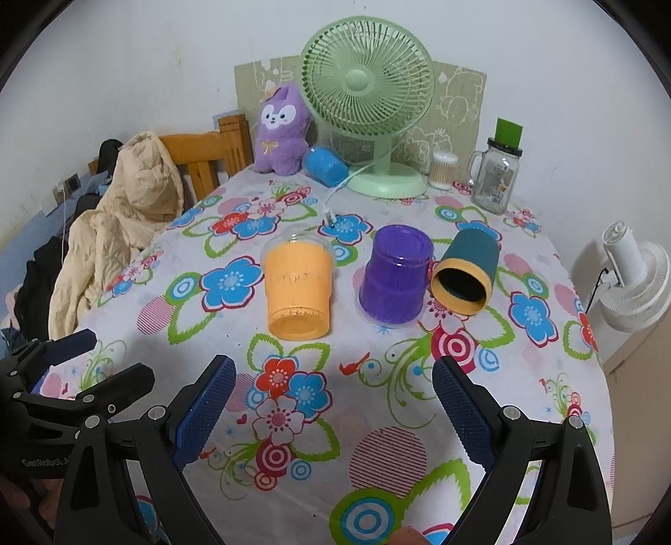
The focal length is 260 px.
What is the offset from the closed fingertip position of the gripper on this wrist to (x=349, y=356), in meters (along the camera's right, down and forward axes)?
(0.013, 0.026, 0.095)

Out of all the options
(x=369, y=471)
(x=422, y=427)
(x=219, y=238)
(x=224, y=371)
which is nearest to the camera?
(x=224, y=371)

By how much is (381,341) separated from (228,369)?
0.16 meters

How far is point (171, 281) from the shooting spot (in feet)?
0.98

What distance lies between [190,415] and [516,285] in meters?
0.37

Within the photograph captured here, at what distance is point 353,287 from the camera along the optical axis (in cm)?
28.6

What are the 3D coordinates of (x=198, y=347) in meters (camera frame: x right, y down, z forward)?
(-0.136, 0.061, 0.229)

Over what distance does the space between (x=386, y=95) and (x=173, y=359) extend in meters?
0.43

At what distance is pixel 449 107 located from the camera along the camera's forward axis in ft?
1.38

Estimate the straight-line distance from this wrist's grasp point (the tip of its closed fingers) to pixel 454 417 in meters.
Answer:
0.07

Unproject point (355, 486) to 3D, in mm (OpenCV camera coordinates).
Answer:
(16, 144, 144)

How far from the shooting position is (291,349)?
232 mm

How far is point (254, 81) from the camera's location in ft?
1.55

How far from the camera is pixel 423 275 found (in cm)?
21.4

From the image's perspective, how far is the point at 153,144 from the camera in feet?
1.85

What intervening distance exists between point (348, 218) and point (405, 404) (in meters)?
0.29

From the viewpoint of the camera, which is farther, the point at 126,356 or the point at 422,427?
the point at 126,356

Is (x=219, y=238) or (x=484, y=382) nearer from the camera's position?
(x=484, y=382)

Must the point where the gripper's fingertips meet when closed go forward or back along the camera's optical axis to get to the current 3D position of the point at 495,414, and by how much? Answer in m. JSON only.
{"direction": "back", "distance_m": 0.062}

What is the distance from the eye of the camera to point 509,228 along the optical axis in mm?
388

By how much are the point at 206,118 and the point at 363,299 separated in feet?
2.33

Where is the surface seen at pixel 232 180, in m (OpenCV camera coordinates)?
(-0.234, -0.246, 0.531)

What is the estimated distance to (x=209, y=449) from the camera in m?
0.16

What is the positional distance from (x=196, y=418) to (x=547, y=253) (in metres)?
0.52

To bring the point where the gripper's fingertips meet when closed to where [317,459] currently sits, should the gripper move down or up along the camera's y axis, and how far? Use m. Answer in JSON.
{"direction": "down", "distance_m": 0.091}

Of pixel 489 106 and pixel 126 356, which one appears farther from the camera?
pixel 489 106

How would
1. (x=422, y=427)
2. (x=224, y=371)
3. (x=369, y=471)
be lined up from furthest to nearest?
(x=422, y=427) → (x=369, y=471) → (x=224, y=371)
